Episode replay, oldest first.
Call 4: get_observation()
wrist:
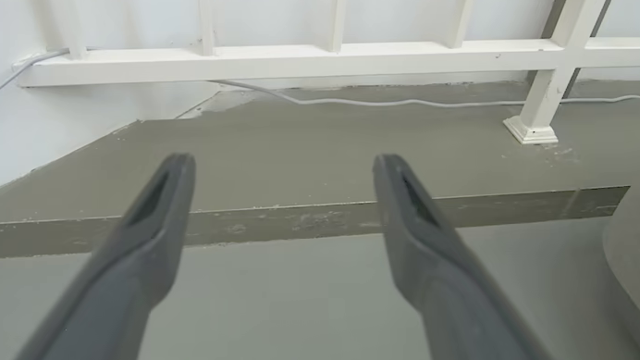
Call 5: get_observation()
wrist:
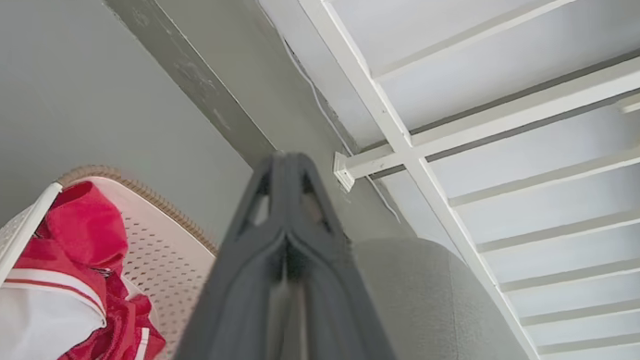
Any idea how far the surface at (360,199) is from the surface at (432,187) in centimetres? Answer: 17.3 cm.
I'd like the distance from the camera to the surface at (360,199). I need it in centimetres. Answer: 112.7 cm.
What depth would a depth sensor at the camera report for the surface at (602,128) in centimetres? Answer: 111.1 cm.
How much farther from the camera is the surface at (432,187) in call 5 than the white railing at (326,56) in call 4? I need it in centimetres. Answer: 38.5 cm.
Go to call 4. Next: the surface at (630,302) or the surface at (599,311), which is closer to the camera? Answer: The surface at (630,302).
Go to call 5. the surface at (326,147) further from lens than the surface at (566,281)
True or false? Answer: False.
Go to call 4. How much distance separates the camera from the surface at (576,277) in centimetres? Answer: 72.9 cm.
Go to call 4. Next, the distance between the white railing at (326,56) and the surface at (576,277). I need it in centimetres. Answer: 50.1 cm.
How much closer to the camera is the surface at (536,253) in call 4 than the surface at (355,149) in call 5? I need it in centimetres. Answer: 45.0 cm.
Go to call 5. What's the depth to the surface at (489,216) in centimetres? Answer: 123.5 cm.
